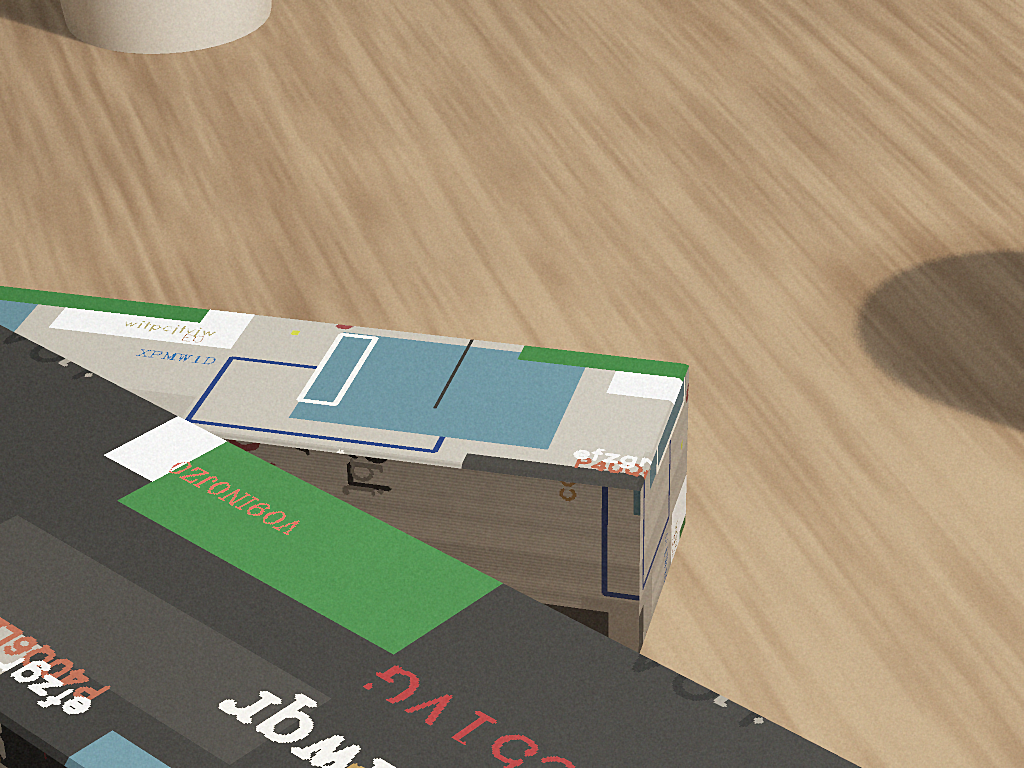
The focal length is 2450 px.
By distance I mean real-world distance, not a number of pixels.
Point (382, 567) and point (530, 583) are 126mm apart.
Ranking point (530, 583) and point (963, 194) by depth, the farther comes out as point (963, 194).
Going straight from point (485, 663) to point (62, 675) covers 53mm.
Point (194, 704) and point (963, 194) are 359mm apart.
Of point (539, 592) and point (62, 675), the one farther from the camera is point (539, 592).
